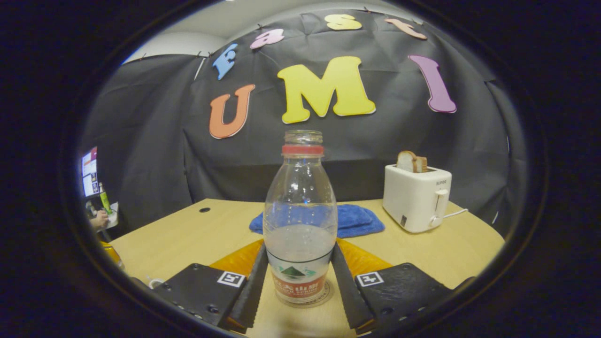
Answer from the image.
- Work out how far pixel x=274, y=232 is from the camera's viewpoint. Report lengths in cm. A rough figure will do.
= 11
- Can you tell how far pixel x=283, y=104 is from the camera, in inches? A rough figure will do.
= 23
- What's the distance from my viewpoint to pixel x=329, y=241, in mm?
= 114
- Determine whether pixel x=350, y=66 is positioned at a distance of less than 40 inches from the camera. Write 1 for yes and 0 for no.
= 1
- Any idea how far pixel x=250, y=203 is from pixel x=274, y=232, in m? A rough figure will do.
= 0.61
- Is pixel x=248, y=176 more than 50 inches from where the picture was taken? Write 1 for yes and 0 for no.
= 0
